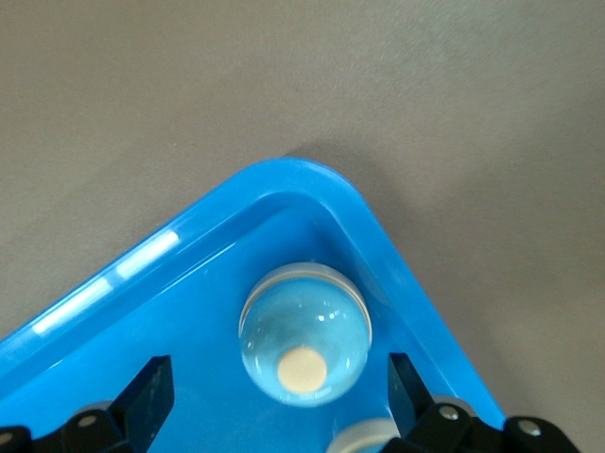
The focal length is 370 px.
Not the pixel distance, the real one: how far is the spot at pixel [440, 65] from the spot at pixel [153, 222]?
a) 15.5 cm b) 23.5 cm c) 35.5 cm
a) 15.5 cm

Looking at this photo, what's the depth of the spot at pixel [118, 362]?
a) 19.5 cm b) 2.3 cm c) 4.8 cm d) 9.6 cm
a) 19.5 cm

How far off is the spot at pixel [153, 222] from whoever took this picture?
a) 7.1 cm b) 18.3 cm c) 11.4 cm
b) 18.3 cm

Give the depth of the spot at pixel [429, 196] relative to the camera.
a) 17.4 cm b) 5.6 cm c) 3.2 cm d) 9.9 cm
a) 17.4 cm

Please identify which of the spot at pixel [185, 403] and the spot at pixel [440, 65] is nearest the camera.
a) the spot at pixel [440, 65] b) the spot at pixel [185, 403]
a) the spot at pixel [440, 65]

Estimate the real-world distance between the spot at pixel [185, 403] and the spot at pixel [129, 145].
a) 23.8 cm b) 13.9 cm
b) 13.9 cm

Depth reading at the spot at pixel [286, 202]?
a) 4.0 cm b) 15.9 cm c) 8.0 cm d) 31.8 cm
b) 15.9 cm

